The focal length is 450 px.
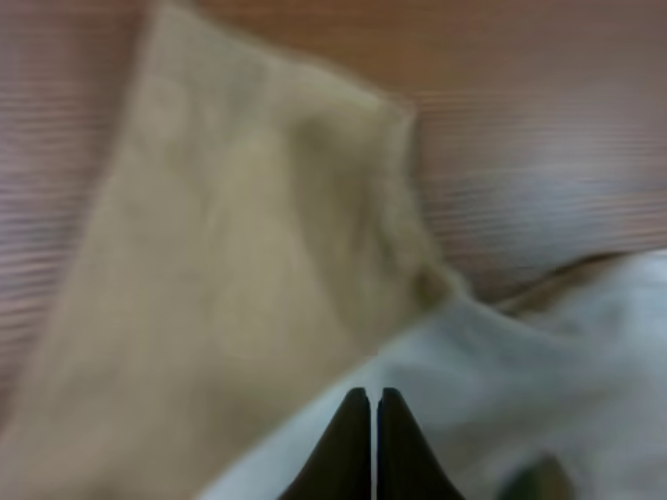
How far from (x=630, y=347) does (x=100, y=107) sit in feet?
0.659

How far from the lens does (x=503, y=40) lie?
156 mm

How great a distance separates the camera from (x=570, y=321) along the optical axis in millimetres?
162

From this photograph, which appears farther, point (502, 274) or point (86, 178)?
point (502, 274)

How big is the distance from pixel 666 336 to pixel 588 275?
0.046 m

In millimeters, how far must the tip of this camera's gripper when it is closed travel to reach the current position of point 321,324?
50

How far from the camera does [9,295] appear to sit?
0.400 ft

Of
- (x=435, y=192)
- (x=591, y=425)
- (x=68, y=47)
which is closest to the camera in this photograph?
(x=68, y=47)

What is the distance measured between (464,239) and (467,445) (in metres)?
0.075

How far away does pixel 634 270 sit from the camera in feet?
0.545

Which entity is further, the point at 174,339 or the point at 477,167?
the point at 477,167

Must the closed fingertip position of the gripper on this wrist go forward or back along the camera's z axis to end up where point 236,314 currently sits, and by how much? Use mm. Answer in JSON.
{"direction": "forward", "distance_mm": 40}

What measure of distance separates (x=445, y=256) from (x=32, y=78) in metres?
0.127

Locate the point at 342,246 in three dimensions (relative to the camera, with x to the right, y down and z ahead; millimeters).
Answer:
(3, -1, 143)

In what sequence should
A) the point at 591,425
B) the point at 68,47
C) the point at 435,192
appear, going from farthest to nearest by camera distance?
the point at 591,425 → the point at 435,192 → the point at 68,47

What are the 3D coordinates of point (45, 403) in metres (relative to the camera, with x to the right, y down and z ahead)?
(-0.075, 0.040, 0.125)

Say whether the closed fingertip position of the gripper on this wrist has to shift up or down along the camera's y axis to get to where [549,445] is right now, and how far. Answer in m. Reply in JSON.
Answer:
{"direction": "down", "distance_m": 0.043}

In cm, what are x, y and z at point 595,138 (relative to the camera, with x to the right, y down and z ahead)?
(10.5, -4.5, 17.0)

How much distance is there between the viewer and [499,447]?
163 mm

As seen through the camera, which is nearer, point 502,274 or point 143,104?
point 143,104

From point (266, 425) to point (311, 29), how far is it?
0.400ft

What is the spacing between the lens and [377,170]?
0.144m

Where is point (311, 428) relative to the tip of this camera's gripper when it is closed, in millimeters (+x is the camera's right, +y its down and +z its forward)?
(-15, 23, 49)

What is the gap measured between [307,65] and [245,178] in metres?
0.039

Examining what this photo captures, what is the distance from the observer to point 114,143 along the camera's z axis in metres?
0.126

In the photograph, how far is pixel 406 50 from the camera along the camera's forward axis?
0.481 ft

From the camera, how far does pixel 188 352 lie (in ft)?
0.436
